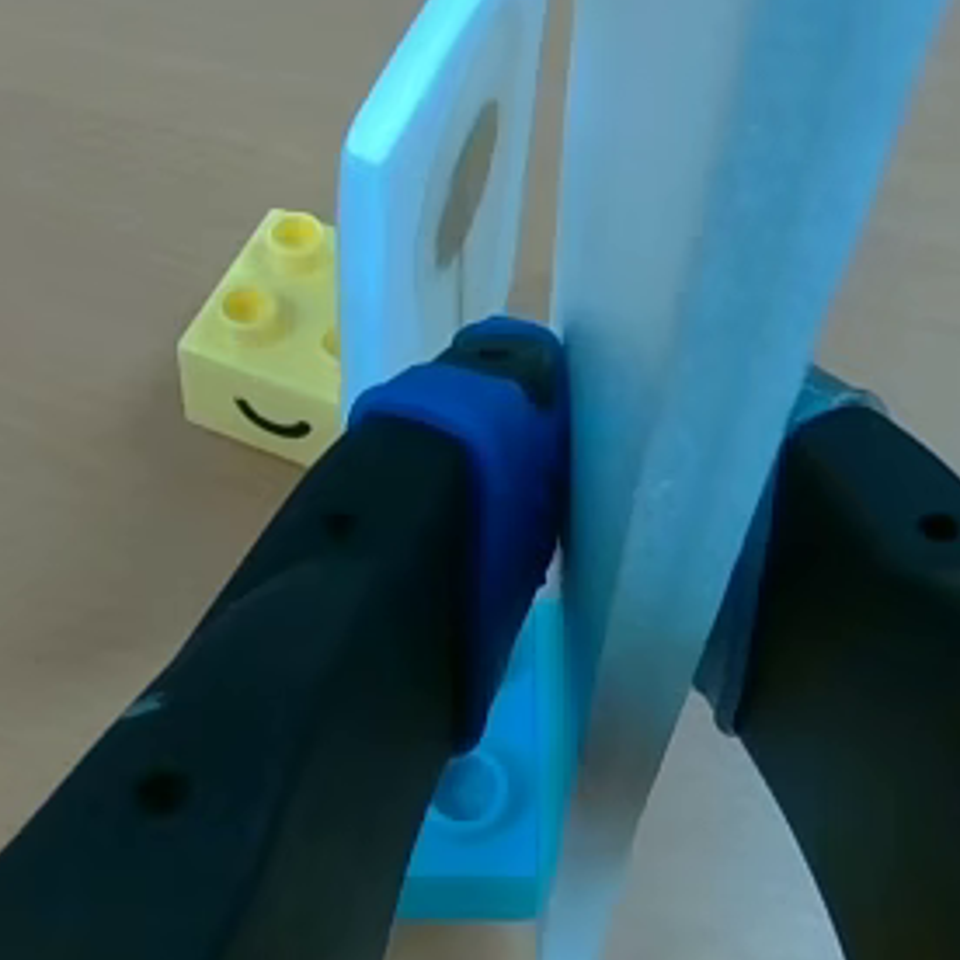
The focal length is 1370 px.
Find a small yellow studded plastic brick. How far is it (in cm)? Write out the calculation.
Location: (259, 353)
Edges: (259, 227), (259, 446)
Size in the image = 446 − 227 = 219 px
Physical size ≈ 3.3 cm
Distance from the camera = focal length × physical size / size in the image = 1370 × 3.3 / 219 = 20.6 cm
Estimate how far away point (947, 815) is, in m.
0.085
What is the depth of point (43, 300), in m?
0.219
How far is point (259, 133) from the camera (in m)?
0.246
